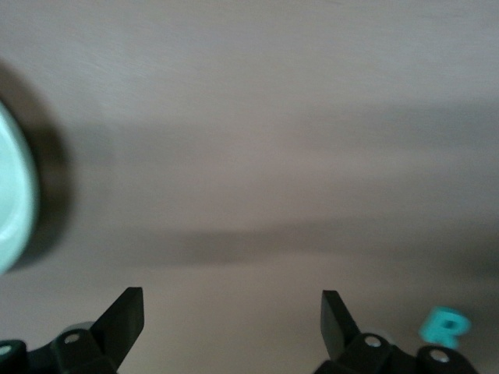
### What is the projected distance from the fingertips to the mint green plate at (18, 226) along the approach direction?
8 cm

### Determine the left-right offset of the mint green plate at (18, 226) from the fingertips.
left: 18 cm

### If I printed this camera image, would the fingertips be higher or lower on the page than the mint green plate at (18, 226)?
lower

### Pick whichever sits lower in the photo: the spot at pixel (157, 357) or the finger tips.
the spot at pixel (157, 357)

